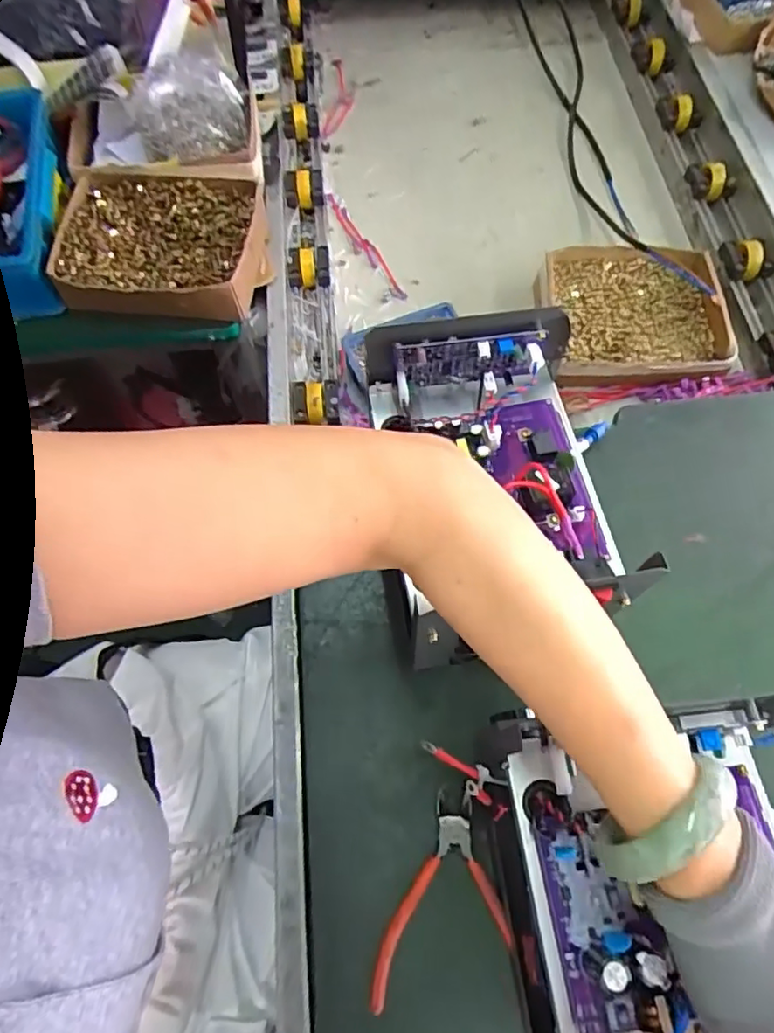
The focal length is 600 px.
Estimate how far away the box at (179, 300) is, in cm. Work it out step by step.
Edges: (52, 246), (268, 256)
Real size: about 24.9 cm
Size in pixels = sqrt((268 - 52)^2 + (256 - 246)^2) = 216 px
Distance from the camera = focal length * real size / size in pixels = 600 * 24.9 / 216 = 69.2 cm
